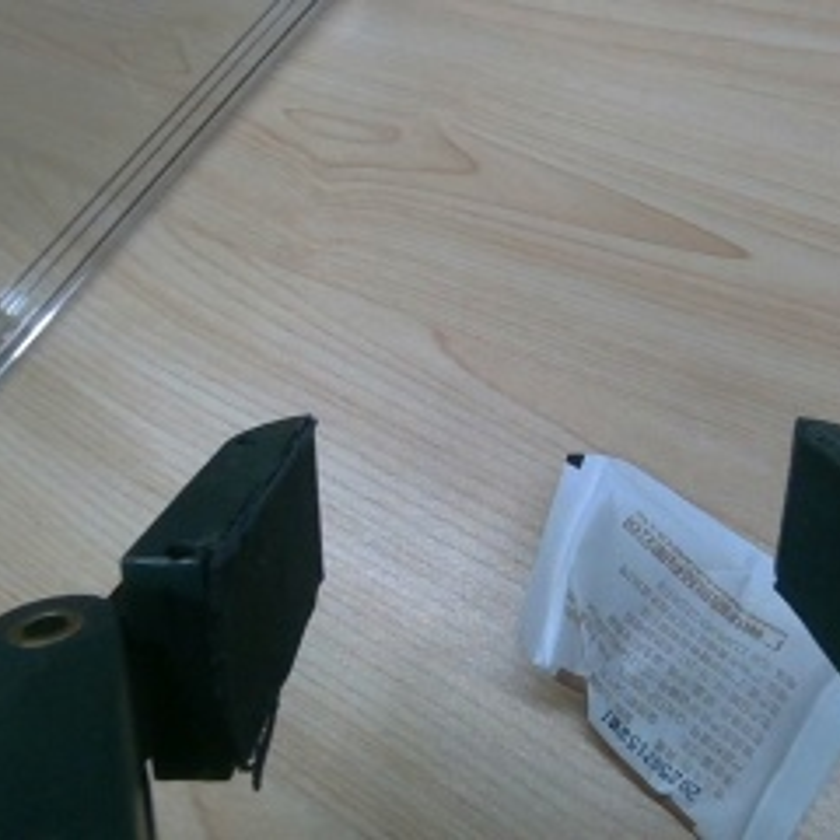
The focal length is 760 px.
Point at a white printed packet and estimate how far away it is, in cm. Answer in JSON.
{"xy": [726, 708], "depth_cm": 12.9}
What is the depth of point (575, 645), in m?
0.125
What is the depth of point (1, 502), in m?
0.165
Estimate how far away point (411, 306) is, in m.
0.180
